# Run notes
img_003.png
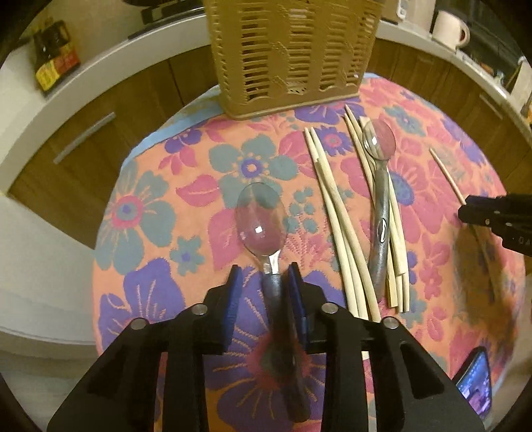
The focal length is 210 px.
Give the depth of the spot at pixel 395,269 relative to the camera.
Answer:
12.4 centimeters
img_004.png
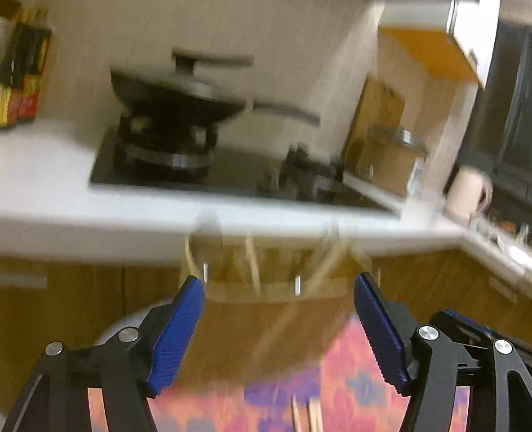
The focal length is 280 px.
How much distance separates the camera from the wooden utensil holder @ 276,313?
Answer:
20.6 centimeters
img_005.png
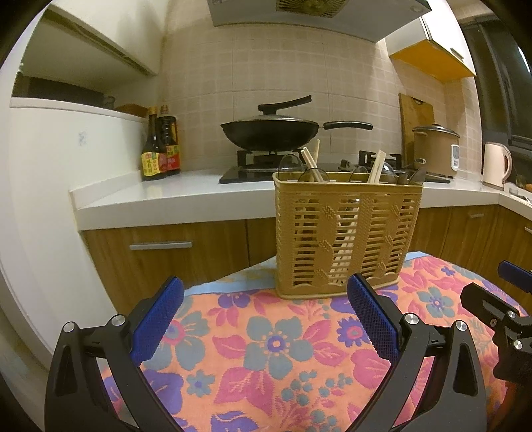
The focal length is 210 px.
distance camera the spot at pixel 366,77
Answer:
78.5 centimeters
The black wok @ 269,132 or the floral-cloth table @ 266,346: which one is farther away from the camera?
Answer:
the black wok
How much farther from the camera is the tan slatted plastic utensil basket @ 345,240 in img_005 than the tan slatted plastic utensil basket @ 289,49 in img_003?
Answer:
7.5 centimeters
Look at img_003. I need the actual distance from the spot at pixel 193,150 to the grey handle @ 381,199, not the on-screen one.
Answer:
17.1 centimeters
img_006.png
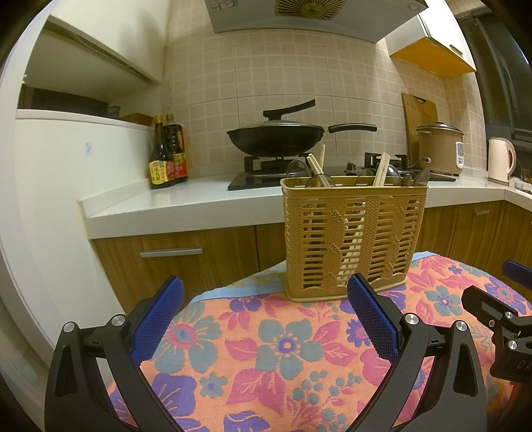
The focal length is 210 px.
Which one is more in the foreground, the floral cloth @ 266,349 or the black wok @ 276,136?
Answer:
the floral cloth
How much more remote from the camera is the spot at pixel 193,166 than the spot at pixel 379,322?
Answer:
81.9 centimeters
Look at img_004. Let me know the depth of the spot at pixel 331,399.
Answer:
26.3 centimeters
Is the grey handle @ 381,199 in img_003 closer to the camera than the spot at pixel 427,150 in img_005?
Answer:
yes
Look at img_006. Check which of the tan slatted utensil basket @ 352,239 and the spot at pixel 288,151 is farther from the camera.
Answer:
the spot at pixel 288,151
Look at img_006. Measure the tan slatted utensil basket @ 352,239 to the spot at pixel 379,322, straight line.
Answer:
15.7 centimeters
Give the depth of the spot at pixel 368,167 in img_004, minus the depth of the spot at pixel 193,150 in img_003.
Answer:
80.5 centimeters
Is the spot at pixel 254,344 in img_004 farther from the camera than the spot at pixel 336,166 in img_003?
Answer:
yes
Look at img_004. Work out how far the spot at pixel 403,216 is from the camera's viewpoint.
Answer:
71.5 centimeters
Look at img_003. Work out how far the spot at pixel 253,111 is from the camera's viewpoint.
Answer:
19.1 centimeters
